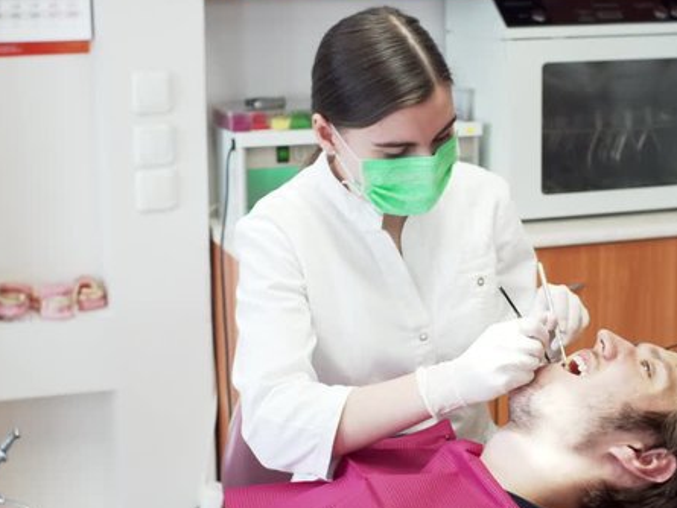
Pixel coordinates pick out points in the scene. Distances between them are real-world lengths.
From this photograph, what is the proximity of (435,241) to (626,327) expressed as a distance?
1161mm

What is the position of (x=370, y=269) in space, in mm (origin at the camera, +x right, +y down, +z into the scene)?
(49, 25, 2047)

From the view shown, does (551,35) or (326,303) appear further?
(551,35)

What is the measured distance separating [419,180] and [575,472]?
18.9 inches

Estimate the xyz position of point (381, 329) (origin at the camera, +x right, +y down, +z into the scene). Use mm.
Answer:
(65, 115, 2034)

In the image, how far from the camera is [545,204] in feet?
10.3

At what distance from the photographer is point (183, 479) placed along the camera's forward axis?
323cm

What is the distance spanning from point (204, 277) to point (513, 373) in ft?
4.76

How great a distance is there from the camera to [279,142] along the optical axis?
3030mm

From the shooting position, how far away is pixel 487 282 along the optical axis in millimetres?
2093

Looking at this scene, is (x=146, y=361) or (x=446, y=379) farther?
(x=146, y=361)

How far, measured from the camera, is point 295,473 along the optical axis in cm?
193

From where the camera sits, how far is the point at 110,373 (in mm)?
3127

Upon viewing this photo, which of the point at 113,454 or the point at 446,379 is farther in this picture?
the point at 113,454

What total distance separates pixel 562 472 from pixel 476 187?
0.50 m

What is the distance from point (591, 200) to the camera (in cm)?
317

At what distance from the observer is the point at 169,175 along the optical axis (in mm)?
3037

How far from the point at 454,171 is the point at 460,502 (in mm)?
594

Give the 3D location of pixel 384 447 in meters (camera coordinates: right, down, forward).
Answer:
(0.07, 0.28, 1.95)

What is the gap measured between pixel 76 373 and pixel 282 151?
0.70m

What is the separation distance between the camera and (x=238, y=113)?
3066 mm
